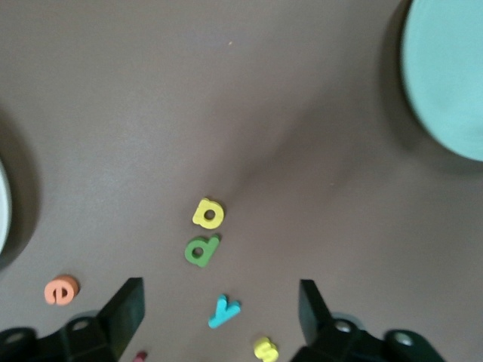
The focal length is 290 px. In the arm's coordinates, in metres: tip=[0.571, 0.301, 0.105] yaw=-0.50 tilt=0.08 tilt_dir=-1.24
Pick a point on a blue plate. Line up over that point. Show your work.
Blue plate: pixel (441, 50)
Going straight down, the gripper lands at: (223, 225)
Offset right in the picture ≈ 0.194 m
Offset up in the picture ≈ 0.156 m
Picture right, in the arm's axes = (cos(yaw), sin(yaw)) = (cos(-0.50), sin(-0.50)) = (0.878, -0.479)
Picture up, in the arm's axes = (-sin(yaw), cos(yaw)) = (0.479, 0.878)
Move = offset right · picture right + offset up · picture up = 0.194 · (0.878, -0.479) + 0.156 · (0.479, 0.878) = (0.245, 0.044) m
New position = tip + move = (0.571, 0.301) + (0.245, 0.044) = (0.816, 0.345) m
Length of the move = √(0.245² + 0.044²) = 0.249 m
Lined up before the move (within 0.02 m)? 0.249 ≥ 0.02, so no
